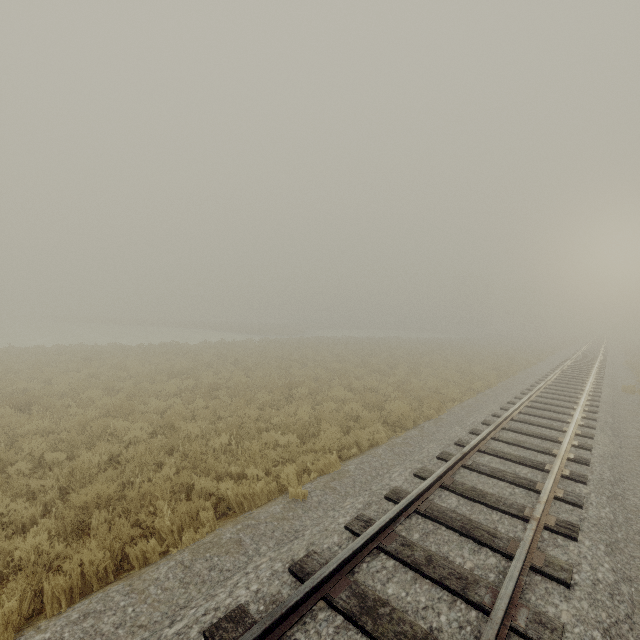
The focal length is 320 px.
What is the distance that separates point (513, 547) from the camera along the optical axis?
4293 mm

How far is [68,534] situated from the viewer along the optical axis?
195 inches

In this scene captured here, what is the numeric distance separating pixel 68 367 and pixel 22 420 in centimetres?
994

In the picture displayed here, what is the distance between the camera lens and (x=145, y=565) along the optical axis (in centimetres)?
438

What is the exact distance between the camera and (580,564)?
4.13m

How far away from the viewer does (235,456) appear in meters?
8.09

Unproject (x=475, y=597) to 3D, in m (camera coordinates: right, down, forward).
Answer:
(1.71, 3.05, 3.52)

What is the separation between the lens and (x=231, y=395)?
1287cm

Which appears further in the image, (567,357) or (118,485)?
(567,357)

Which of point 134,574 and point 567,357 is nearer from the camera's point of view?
point 134,574

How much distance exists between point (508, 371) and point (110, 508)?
71.6ft

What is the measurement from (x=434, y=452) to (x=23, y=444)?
9.25 m

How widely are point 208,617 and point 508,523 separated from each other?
4342 mm

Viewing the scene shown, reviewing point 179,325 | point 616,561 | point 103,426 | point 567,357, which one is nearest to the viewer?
point 616,561

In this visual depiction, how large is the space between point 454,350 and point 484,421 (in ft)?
70.0

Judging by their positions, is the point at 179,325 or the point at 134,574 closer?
the point at 134,574

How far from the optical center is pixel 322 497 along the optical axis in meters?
5.63

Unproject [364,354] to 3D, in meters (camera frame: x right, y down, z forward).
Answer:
(3.53, 2.74, 25.41)

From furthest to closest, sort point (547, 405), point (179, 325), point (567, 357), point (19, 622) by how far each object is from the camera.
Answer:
point (179, 325) → point (567, 357) → point (547, 405) → point (19, 622)

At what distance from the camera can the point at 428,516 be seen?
16.1 ft

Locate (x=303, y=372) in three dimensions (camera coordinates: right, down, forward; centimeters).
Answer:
(-90, 285, 1738)

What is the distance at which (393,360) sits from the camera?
79.2ft

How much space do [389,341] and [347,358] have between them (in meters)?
16.5
